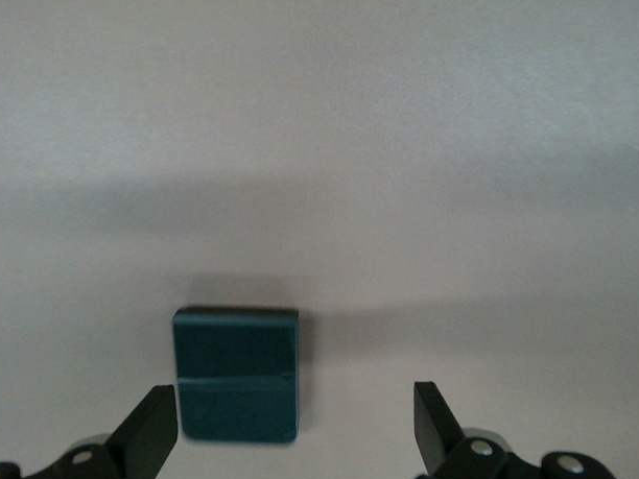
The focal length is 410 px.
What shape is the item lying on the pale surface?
It is roughly rectangular with rounded corners.
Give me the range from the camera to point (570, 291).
approximately 23 cm
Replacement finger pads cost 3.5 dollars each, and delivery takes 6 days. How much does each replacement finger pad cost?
Each replacement finger pad costs 3.5 dollars.
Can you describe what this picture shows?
A dark teal object with a shiny face sits on a plain, pale surface. Two black gripper fingers reach in from the bottom corners, and soft shadows fall across the surface. Nothing else is resting there.
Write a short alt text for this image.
Dark teal block near black gripper fingers
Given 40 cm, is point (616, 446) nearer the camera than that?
yes
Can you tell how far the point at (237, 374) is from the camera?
approximately 23 cm
